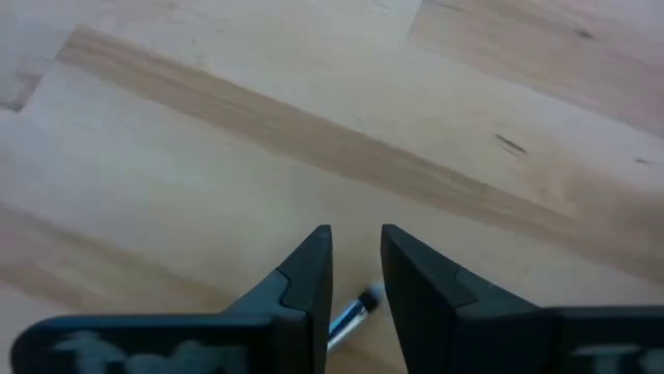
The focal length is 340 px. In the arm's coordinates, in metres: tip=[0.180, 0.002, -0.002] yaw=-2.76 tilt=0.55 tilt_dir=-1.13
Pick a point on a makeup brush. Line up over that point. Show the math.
Makeup brush: at (351, 313)
Going straight down, the gripper lands at: (360, 242)
Offset right in the image: about -0.004 m
Offset up in the image: about -0.024 m
Image right, in the arm's axes = (cos(yaw), sin(yaw)) = (cos(-2.76), sin(-2.76)) = (-0.928, -0.372)
Image up, in the arm's axes = (-sin(yaw), cos(yaw)) = (0.372, -0.928)
Move = offset right * image right + offset up * image up = -0.004 * (-0.928, -0.372) + (-0.024) * (0.372, -0.928) = (-0.005, 0.024) m
Goal = tip + move = (0.180, 0.002) + (-0.005, 0.024) = (0.175, 0.026) m
Length of the move = sqrt((-0.005)^2 + 0.024^2) = 0.025 m
Lined up already (within 0.02 m)? 0.025 >= 0.02, so no
